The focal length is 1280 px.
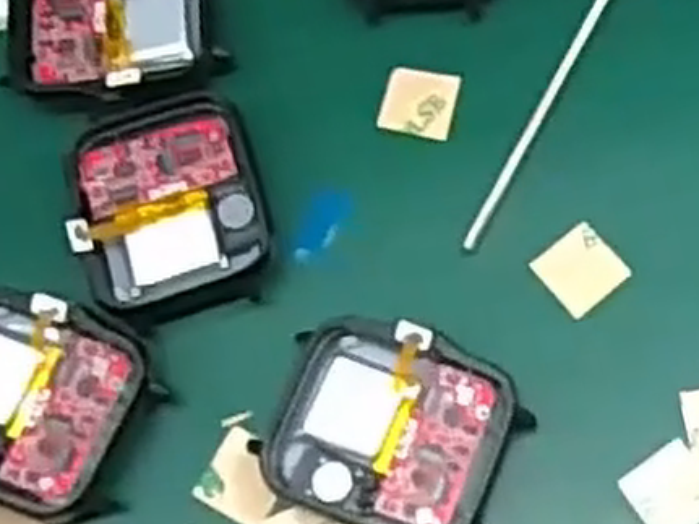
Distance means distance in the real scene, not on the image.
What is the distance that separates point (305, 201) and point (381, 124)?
0.078 ft

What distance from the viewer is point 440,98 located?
27.6 cm

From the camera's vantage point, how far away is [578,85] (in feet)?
0.89

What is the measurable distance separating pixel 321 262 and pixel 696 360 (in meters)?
0.08

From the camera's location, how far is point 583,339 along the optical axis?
0.26 m

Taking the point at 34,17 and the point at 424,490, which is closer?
the point at 424,490

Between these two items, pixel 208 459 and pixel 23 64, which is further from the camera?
pixel 23 64

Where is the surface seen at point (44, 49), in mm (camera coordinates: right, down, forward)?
(-65, -46, 284)

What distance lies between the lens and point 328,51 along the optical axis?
0.924 ft

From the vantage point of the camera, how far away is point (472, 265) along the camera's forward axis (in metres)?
0.26

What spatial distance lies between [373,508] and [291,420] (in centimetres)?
2.4

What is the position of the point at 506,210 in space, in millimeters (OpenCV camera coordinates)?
(33, -11, 266)

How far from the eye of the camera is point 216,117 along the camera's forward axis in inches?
10.76

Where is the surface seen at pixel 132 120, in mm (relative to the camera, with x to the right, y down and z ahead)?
(-45, -30, 275)

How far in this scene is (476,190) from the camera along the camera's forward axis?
0.27 m

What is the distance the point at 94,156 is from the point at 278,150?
3.7cm

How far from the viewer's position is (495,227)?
265 millimetres

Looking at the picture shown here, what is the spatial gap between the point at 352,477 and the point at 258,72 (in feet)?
0.30

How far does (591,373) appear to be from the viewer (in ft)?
0.83

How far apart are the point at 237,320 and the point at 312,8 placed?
0.07 meters
